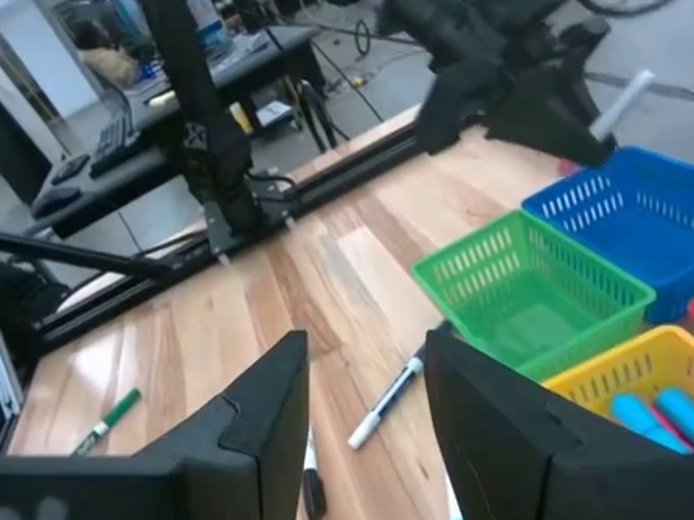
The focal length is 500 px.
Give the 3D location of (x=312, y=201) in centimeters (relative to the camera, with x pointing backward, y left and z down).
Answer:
(-72.2, 5.0, -8.5)

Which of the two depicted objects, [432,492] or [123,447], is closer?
[432,492]

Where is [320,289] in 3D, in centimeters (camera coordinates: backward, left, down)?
(-56.7, 3.1, 3.3)

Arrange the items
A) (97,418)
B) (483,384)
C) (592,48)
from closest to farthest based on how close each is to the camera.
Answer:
(483,384) → (592,48) → (97,418)

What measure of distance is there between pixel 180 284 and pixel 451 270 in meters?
0.419

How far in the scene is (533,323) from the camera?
41.5 cm

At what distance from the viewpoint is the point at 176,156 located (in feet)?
3.514

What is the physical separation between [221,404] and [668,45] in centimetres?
311.8

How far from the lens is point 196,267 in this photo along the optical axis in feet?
2.337

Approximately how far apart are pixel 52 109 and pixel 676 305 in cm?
503.7

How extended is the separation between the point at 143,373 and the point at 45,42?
183.00 inches

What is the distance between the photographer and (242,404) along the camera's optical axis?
0.071 metres

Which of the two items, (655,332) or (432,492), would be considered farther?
(432,492)

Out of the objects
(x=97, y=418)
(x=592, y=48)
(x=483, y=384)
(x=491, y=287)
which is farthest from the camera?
(x=97, y=418)

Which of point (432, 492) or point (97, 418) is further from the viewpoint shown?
point (97, 418)

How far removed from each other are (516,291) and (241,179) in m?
0.395

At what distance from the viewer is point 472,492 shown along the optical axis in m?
0.082

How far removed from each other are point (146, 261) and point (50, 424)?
24.0 centimetres

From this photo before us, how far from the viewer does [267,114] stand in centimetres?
354.0

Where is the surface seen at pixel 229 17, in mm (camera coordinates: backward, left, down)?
(-1453, 348, -712)

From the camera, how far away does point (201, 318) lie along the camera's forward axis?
61.3 centimetres

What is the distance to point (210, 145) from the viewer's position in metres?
0.614

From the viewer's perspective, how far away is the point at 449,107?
1.045ft
